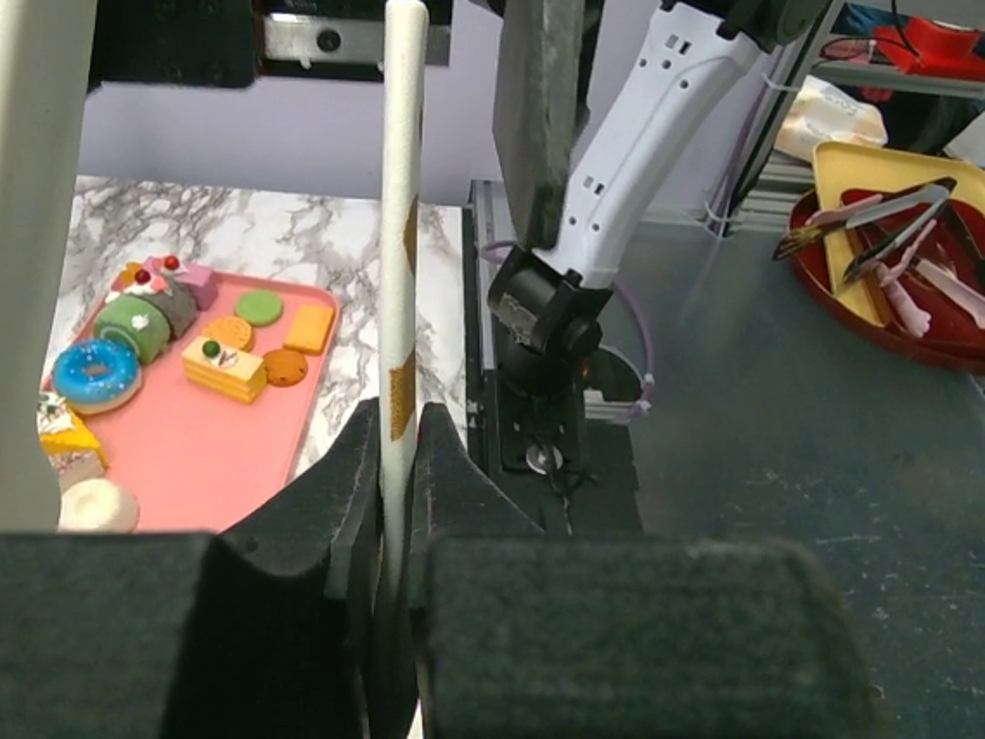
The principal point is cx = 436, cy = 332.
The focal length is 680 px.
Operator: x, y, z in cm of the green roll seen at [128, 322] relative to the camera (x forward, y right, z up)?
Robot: (57.1, -26.0, 0.8)
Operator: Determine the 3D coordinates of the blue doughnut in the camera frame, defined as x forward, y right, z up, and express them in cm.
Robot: (55.4, -27.8, -3.5)
